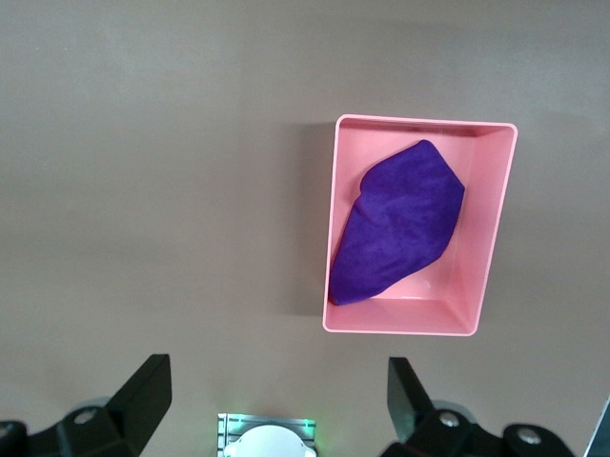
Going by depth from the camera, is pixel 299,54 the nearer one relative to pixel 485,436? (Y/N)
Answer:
N
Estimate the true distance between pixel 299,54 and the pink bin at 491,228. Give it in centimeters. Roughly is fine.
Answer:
Approximately 38 centimetres.
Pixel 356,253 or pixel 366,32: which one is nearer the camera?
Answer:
Pixel 366,32, it seems.
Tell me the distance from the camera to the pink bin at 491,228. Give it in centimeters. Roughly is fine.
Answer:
Somewhere near 53 centimetres.
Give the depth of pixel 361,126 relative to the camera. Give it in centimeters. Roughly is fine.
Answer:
57 centimetres, roughly.
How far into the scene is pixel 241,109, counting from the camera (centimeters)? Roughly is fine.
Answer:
About 56 centimetres from the camera.
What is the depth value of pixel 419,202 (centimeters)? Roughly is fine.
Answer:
It's roughly 59 centimetres from the lens.
